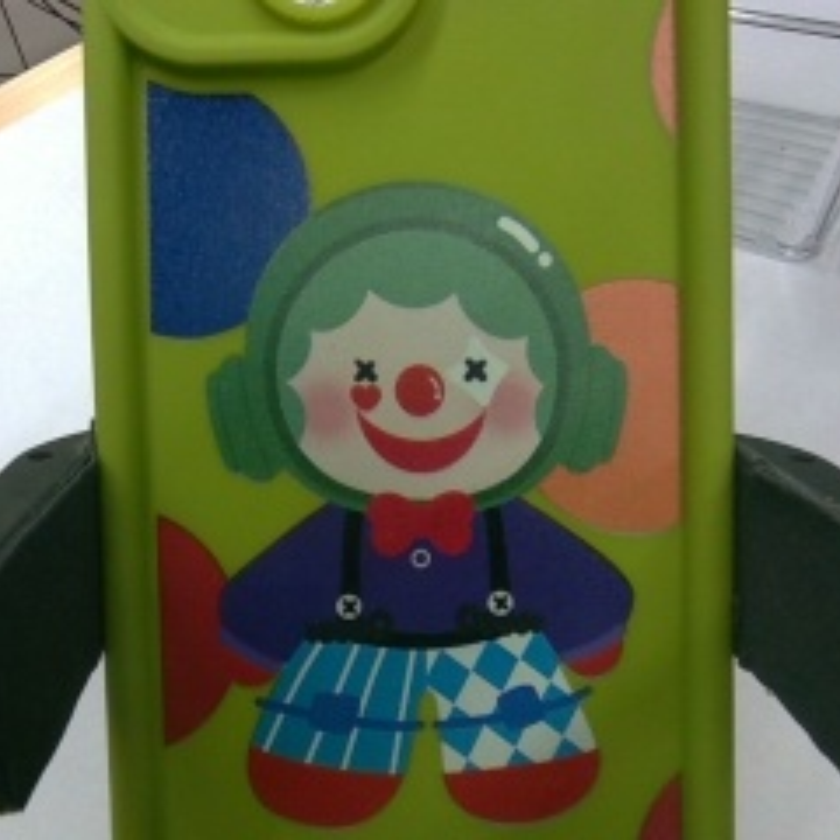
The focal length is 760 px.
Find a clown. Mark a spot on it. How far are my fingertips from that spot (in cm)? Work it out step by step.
Where the fingertips would meet: at (411, 470), depth ≈ 11.4 cm
Clown: at (421, 383), depth ≈ 8.1 cm
Forward = object depth - fingertip depth = 8.1 - 11.4 = -3.3 cm
Right of the fingertips ≈ -0.2 cm
Down from the fingertips ≈ -1.1 cm
Total distance = √(forward² + right² + down²) = √((-3.3)² + (-0.2)² + (-1.1)²) = 3.5 cm
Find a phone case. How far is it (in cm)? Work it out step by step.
Pixel: (411, 250)
Edge pixels: (96, 420), (729, 420)
Size in pixels = 729 - 96 = 633 px
Physical size ≈ 6.8 cm
Depth = focal length × physical size / size in pixels = 760 × 6.8 / 633 = 8.2 cm
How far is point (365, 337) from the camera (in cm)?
8.1
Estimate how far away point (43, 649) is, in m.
0.07
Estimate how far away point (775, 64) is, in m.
0.33
